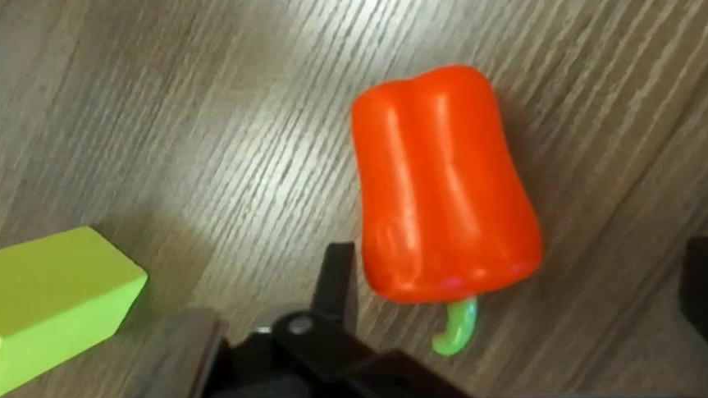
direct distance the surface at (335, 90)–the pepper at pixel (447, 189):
2.3 inches.
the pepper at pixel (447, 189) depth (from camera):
5.8 inches.
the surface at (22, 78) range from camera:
8.8 inches.
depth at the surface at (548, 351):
7.1 inches.
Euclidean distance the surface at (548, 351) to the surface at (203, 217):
4.8 inches.
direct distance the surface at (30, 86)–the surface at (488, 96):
6.4 inches.
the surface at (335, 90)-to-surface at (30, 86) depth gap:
1.4 inches.
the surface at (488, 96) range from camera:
5.8 inches.
